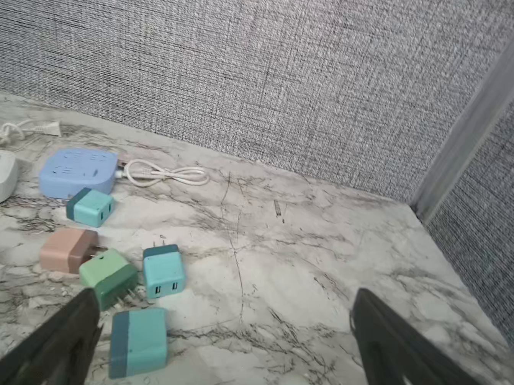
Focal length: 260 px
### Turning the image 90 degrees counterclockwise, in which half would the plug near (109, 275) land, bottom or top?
bottom

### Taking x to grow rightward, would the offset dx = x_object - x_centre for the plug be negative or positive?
negative

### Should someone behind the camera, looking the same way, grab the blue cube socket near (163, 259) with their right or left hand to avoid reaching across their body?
left

